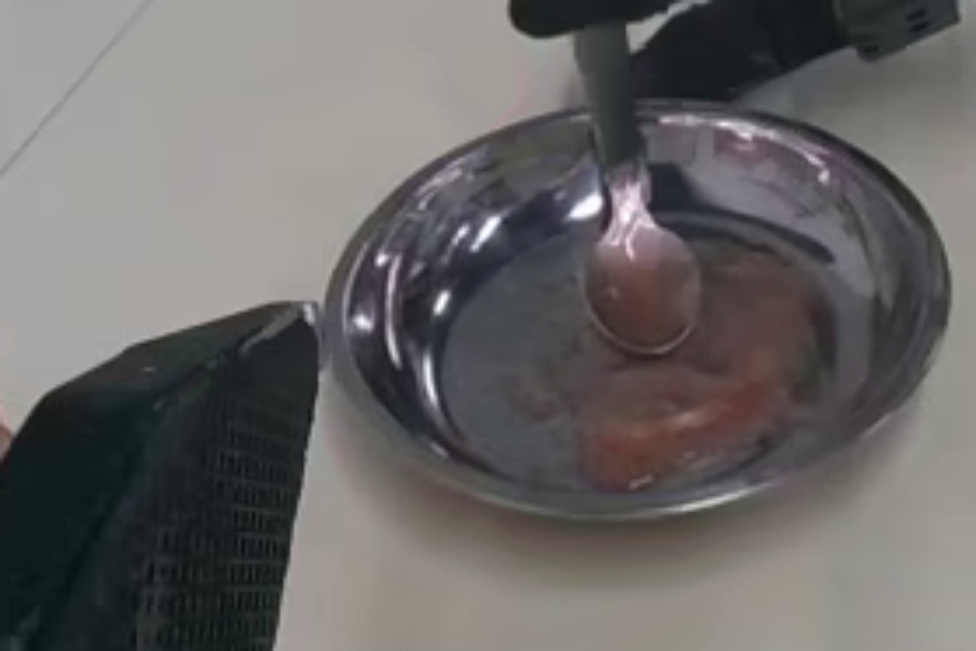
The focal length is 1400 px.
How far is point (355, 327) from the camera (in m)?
0.306
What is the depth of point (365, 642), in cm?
26.5
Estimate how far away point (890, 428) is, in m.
0.297
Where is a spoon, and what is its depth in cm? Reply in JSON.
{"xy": [638, 281], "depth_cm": 31.9}
